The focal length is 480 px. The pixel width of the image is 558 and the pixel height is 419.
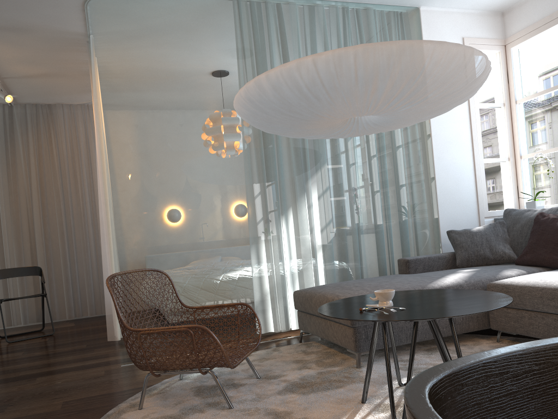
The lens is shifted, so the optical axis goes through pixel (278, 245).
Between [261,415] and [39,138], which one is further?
[39,138]

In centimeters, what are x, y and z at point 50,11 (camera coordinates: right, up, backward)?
(-182, 186, -384)

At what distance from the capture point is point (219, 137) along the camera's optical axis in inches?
149

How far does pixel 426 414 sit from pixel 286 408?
2003 millimetres

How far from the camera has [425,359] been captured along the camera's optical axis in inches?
114

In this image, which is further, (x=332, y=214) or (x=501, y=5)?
(x=501, y=5)

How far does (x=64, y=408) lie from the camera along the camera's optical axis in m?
2.66

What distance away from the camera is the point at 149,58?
3.61m

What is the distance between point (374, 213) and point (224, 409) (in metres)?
2.41

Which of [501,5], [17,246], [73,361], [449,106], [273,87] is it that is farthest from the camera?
[17,246]

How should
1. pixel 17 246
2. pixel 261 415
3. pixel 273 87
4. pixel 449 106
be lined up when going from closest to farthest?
pixel 261 415 < pixel 273 87 < pixel 449 106 < pixel 17 246

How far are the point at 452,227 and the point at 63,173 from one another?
4.70m

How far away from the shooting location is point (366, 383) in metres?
2.23

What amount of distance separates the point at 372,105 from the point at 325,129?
1.62 feet

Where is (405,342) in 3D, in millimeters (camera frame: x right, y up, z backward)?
(780, -597, -2967)

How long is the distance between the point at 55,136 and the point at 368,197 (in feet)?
13.7

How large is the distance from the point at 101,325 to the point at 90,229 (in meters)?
1.31

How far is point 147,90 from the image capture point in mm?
3605

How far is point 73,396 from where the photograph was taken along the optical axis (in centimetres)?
286

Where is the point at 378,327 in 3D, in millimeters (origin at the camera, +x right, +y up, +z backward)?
(476, -391, -2304)

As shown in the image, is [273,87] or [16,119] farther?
[16,119]

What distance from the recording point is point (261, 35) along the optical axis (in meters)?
3.90

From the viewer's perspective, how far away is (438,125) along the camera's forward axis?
4437mm
